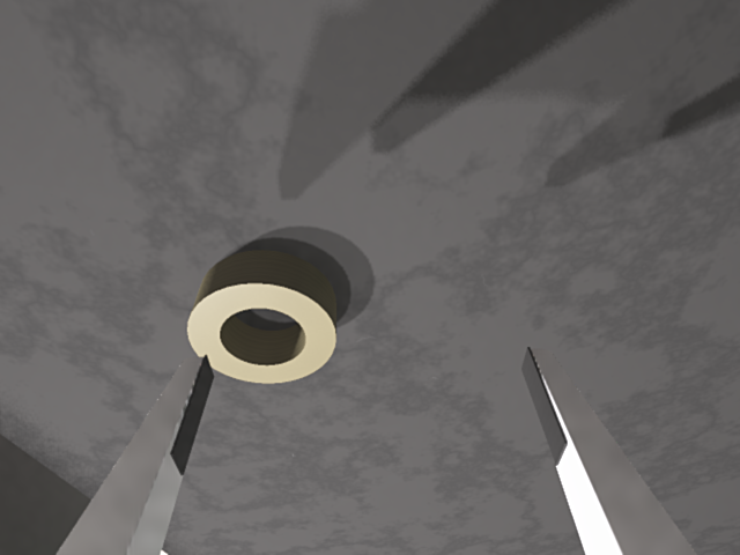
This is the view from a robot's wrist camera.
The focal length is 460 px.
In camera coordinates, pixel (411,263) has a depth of 17.9 centimetres.
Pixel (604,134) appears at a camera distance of 14.9 centimetres.
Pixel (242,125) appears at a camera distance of 14.0 centimetres.
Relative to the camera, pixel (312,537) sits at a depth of 34.2 centimetres.
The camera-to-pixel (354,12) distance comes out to 12.2 centimetres.
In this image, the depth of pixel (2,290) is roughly 17.7 centimetres.
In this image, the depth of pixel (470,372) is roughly 22.5 centimetres.
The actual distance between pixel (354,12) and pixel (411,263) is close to 8.8 centimetres.
